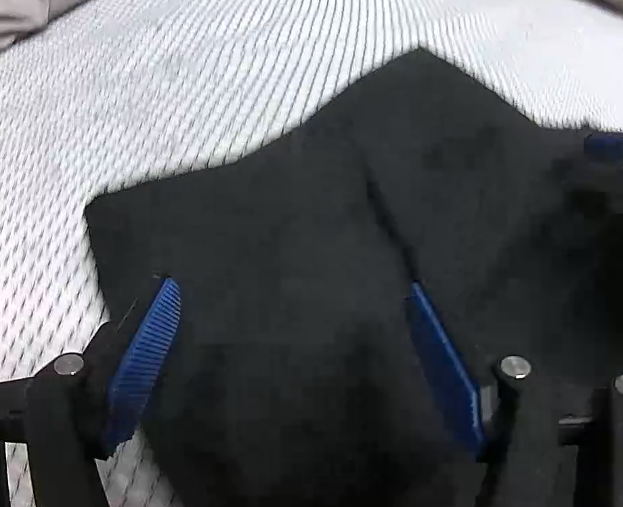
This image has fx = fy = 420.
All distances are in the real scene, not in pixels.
straight-line distance the spot at [109, 281] to the spot at [13, 474]:
106 millimetres.
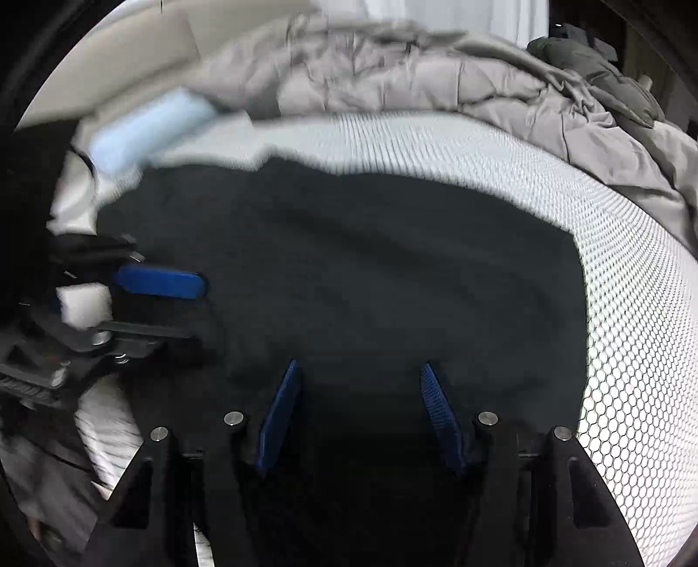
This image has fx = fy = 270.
straight-line distance the spot at [452, 84] to the spot at [497, 115]:
110 millimetres.
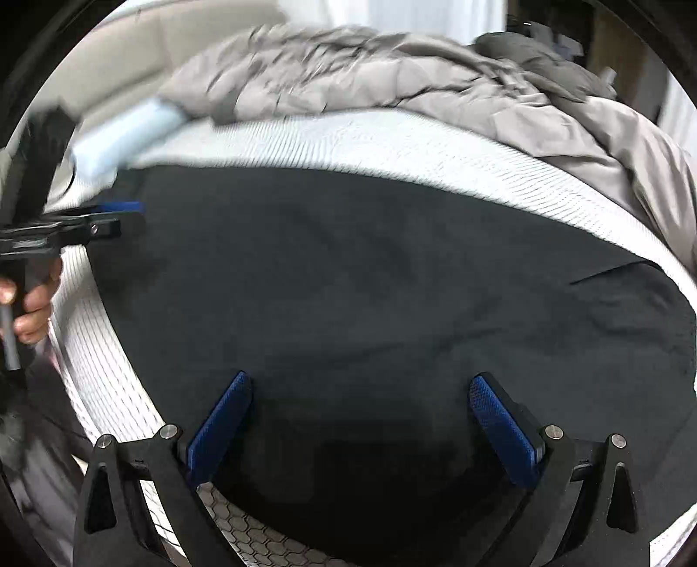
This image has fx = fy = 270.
straight-line distance the spot at [218, 113] to the spot at [448, 175]:
671 millimetres.
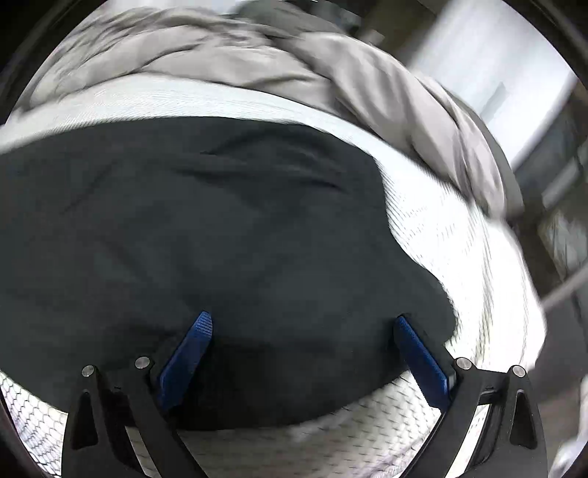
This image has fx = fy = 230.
straight-line distance the spot at [158, 80] to the spot at [205, 107]:
235 millimetres.
